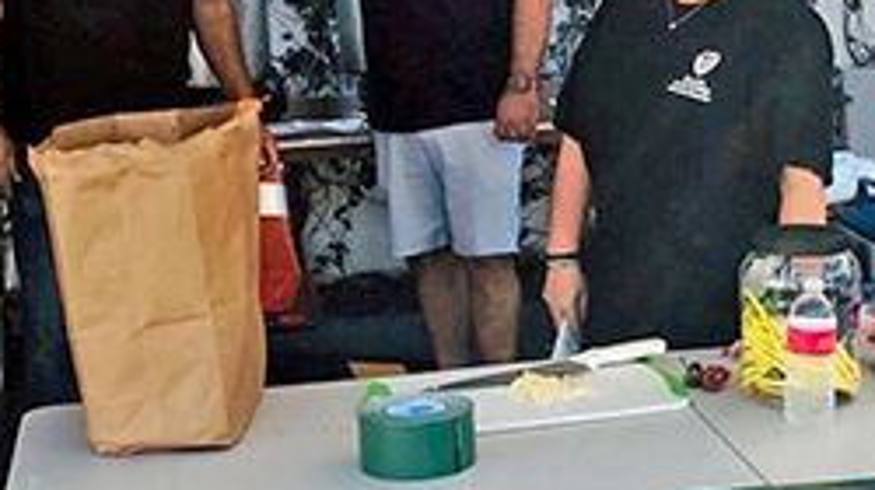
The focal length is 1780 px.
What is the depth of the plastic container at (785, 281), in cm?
228.5
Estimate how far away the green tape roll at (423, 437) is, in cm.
203.1
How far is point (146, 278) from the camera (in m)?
1.997
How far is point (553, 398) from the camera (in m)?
2.273
